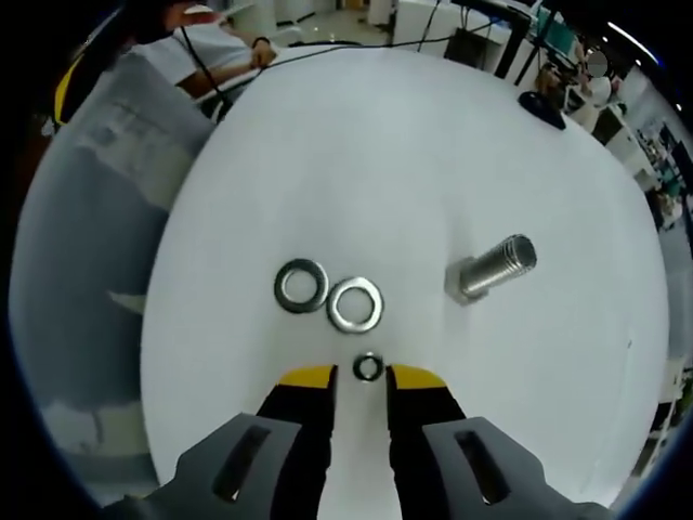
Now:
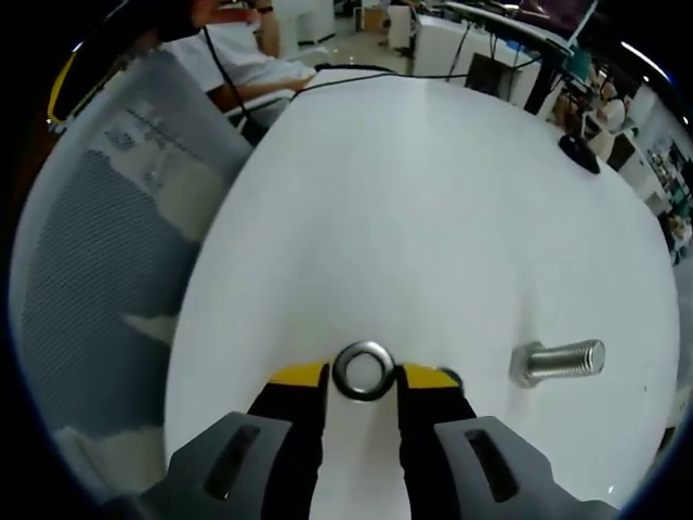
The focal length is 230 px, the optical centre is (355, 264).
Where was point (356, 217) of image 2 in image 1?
[295, 159]
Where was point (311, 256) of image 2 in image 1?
[256, 192]
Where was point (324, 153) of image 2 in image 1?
[275, 115]
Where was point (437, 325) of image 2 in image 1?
[361, 238]
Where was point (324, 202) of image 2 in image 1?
[270, 151]
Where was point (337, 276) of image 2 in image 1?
[275, 204]
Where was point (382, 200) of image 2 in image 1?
[318, 145]
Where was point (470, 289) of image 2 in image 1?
[395, 208]
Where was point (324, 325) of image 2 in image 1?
[263, 243]
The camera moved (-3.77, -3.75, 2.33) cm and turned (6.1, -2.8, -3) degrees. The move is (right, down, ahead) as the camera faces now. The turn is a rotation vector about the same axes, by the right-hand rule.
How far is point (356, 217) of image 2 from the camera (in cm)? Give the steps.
In image 1: (295, 159)
Lens distortion: too large to triangulate
Estimated depth ≈ 15.9 cm
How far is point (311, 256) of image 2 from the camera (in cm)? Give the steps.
In image 1: (256, 192)
Lens distortion: too large to triangulate
Estimated depth ≈ 14.8 cm
